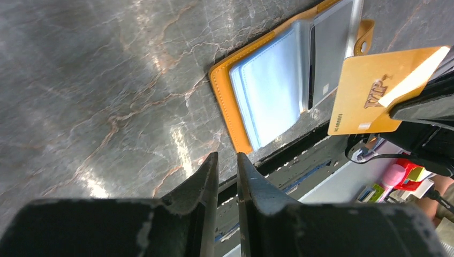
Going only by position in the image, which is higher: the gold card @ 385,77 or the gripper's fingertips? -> the gold card @ 385,77
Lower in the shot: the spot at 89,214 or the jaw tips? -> the spot at 89,214
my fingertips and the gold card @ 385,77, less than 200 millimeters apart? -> yep
